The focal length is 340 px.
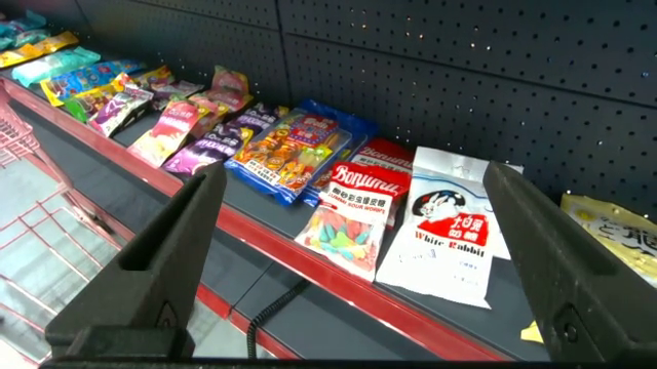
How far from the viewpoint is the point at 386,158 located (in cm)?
59.8

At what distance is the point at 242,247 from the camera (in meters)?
0.98

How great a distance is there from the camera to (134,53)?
1.00m

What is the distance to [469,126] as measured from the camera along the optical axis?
21.80 inches

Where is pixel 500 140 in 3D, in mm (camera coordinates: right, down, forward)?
(276, -71, 538)

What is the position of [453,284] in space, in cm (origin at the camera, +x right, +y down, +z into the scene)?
(15.4, 12.2, 41.4)

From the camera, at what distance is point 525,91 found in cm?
47.3

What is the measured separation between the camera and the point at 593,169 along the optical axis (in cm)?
48.2

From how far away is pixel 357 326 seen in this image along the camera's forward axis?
819 millimetres

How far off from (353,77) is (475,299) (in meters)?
0.42

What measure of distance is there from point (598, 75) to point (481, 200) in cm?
20.5

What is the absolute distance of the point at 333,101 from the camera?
68.8 cm

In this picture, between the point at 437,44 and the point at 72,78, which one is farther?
the point at 72,78

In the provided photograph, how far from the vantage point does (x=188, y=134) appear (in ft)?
2.20

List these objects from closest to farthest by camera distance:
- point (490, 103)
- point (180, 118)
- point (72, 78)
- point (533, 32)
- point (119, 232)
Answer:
point (533, 32) < point (490, 103) < point (180, 118) < point (72, 78) < point (119, 232)

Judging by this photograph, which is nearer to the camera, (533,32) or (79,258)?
(533,32)

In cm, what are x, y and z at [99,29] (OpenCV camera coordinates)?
(-71.1, -48.6, 104.3)

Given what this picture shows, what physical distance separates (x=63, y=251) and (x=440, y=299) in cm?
129.5

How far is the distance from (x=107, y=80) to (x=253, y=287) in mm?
680

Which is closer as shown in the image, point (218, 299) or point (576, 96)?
point (576, 96)

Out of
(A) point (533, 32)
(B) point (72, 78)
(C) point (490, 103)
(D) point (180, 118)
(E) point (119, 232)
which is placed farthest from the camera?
(E) point (119, 232)

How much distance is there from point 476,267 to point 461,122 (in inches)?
9.88

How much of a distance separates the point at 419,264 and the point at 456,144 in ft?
0.85
